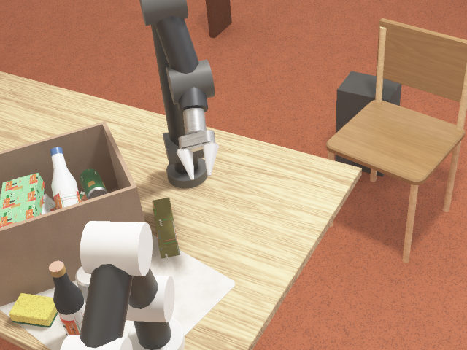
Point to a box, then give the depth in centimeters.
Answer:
(21, 199), 157.8 centimeters

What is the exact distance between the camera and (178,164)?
182.4cm

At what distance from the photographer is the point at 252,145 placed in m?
1.975

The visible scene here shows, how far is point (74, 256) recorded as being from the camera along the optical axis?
1569 mm

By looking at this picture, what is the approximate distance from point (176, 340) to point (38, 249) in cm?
38.6

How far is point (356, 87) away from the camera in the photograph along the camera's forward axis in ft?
10.063

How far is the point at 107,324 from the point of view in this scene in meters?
1.112

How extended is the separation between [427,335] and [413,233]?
1.797 ft

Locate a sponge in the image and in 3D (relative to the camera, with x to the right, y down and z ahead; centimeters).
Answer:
(33, 310), at (-45.3, 30.9, 151.0)

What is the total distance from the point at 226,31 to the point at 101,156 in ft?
9.594

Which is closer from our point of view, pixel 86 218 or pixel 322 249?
pixel 86 218

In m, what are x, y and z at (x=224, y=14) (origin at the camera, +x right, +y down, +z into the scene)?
(-0.062, -1.086, 4.509)

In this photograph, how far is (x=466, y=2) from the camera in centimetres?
458.5

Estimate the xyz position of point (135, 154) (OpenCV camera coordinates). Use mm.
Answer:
(-294, -62, 1989)

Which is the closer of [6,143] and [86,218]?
[86,218]

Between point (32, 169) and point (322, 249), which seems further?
point (322, 249)

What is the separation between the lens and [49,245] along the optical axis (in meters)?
1.522

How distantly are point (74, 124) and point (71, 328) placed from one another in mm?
890

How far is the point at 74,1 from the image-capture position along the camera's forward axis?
5124 millimetres
